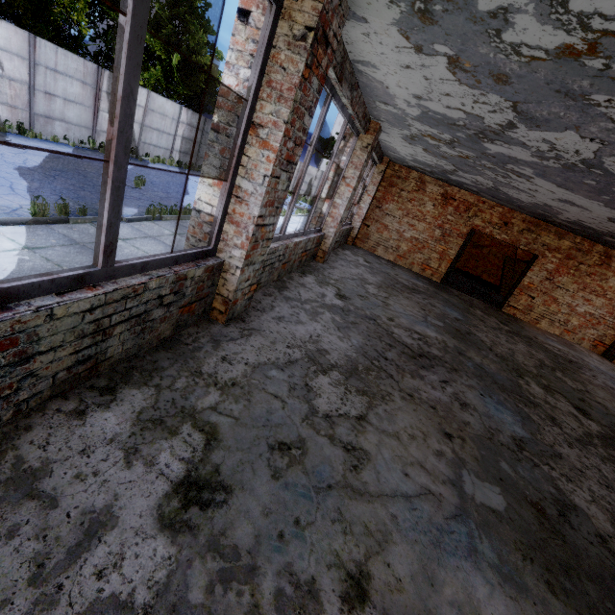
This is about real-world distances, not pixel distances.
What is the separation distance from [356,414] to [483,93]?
3.64m

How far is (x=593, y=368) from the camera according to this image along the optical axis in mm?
8477

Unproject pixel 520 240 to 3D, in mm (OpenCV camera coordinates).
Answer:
(7322, -2297, 10578)

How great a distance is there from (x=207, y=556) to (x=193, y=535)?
4.8 inches

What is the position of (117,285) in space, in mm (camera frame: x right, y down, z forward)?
(-1266, -144, 2051)

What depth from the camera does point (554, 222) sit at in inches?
372

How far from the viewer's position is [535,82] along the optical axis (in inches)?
107

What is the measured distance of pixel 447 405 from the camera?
3.71 m

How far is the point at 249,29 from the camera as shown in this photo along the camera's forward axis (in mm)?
2543

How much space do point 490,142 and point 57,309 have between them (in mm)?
5799

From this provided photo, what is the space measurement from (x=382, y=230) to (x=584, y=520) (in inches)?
403

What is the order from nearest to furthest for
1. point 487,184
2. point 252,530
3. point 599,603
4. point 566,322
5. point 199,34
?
point 252,530, point 599,603, point 487,184, point 566,322, point 199,34

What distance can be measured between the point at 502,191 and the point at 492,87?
6065mm

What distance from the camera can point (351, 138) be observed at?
661 centimetres

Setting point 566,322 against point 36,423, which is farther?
point 566,322

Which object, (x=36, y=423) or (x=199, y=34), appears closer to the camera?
(x=36, y=423)

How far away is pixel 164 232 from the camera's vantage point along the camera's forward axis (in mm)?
8992

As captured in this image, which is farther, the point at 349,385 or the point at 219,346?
the point at 349,385

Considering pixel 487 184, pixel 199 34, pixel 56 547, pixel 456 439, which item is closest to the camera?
pixel 56 547

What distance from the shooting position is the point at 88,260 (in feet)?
19.6

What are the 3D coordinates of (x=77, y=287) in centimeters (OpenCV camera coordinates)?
(-140, -12, 187)

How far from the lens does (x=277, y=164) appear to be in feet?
9.42

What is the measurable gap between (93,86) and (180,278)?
18799 millimetres
